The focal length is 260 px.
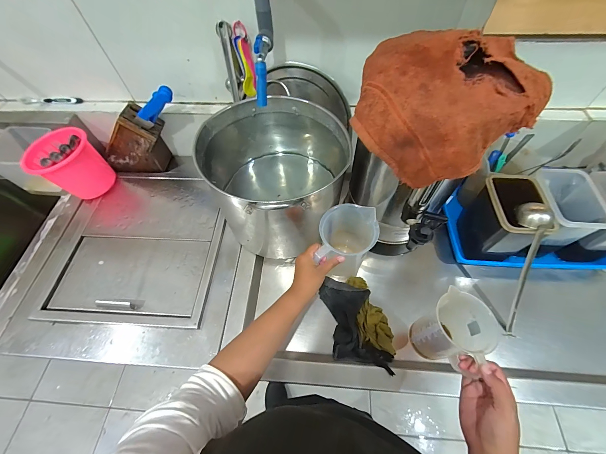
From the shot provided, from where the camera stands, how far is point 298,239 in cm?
62.9

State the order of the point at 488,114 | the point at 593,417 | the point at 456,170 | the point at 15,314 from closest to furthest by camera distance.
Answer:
the point at 488,114
the point at 456,170
the point at 15,314
the point at 593,417

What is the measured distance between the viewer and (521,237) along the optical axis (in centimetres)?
57.3

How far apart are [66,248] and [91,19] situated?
0.559m

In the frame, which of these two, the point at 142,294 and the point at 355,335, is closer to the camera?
the point at 355,335

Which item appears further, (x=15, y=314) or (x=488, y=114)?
(x=15, y=314)

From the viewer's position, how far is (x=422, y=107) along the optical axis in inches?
13.60

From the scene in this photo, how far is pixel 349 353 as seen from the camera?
55.6 cm

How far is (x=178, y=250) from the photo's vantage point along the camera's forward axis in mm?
687

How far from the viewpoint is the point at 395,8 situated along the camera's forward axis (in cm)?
54.5

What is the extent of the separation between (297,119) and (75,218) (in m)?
0.693

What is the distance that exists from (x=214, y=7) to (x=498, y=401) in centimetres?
84.1

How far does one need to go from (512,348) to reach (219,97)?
3.223ft

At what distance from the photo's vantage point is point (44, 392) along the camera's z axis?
1.425 m

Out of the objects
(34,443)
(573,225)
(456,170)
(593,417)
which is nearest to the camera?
(456,170)

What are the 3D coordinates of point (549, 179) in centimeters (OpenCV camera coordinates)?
(66.5, -12.9, 71.3)

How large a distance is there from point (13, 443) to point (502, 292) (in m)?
2.184

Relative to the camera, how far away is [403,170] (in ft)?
1.403

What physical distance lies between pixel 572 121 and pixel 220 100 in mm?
912

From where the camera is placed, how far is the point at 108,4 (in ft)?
1.868

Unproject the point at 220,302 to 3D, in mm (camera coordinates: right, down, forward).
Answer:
(-192, 175, 617)

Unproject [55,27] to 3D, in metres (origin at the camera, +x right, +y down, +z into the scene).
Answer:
(-0.574, -0.462, 0.613)

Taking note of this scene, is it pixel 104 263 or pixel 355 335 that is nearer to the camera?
pixel 355 335
